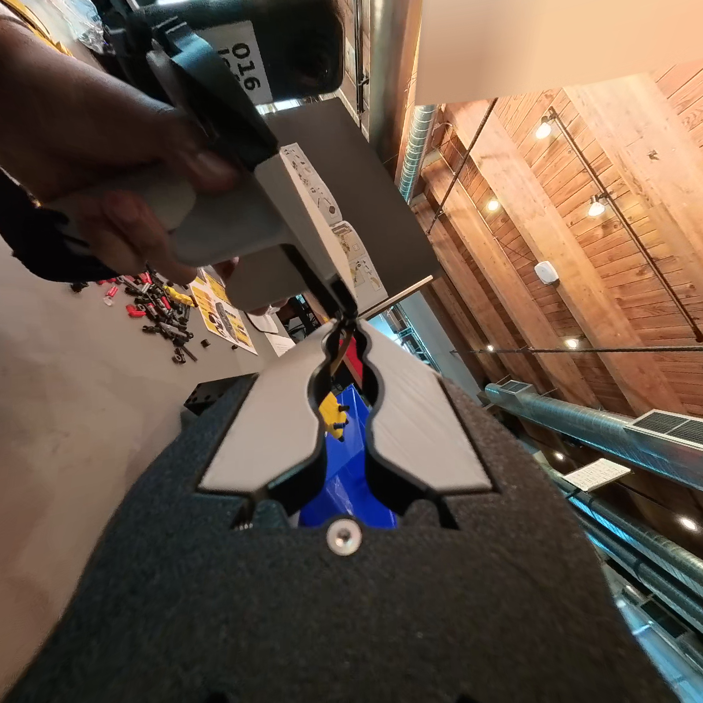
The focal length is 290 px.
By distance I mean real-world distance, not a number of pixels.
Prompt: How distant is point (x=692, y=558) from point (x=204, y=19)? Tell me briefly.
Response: Somewhere around 6.118 meters.

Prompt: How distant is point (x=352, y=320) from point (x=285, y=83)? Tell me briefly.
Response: Somewhere around 0.159 meters.

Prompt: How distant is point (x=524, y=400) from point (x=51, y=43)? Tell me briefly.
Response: Somewhere around 5.447 meters.

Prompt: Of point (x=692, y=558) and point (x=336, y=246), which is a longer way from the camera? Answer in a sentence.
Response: Point (x=692, y=558) lies farther out.

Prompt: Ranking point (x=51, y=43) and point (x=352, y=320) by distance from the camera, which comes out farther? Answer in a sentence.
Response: Point (x=51, y=43) lies farther out.

